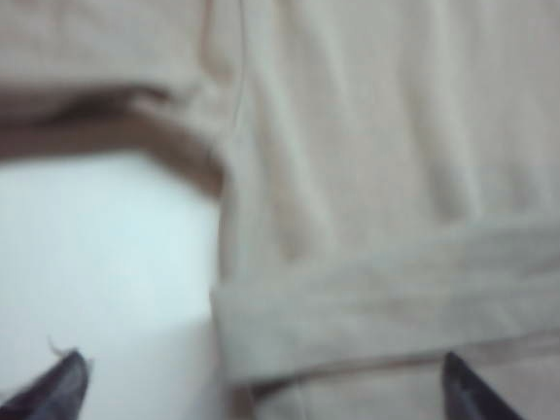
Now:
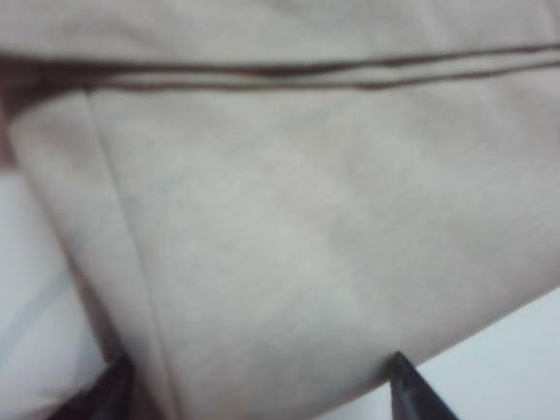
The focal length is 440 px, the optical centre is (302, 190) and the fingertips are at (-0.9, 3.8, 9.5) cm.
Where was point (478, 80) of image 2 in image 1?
[546, 351]
